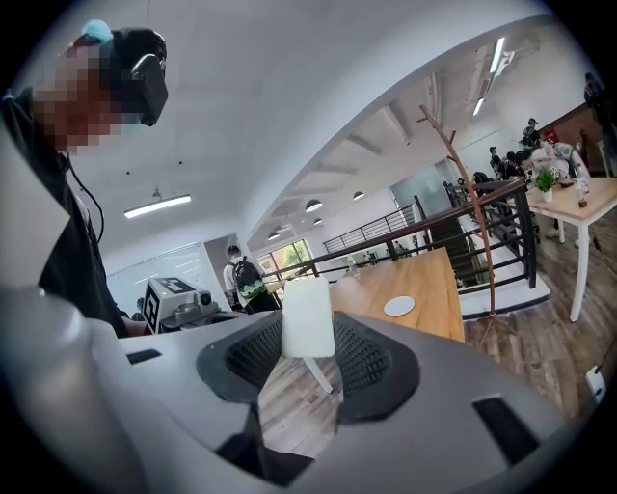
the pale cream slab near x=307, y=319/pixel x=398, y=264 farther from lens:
Pixel x=398, y=264.
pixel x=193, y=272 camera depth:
2.62 m.
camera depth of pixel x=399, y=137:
4.05 m.
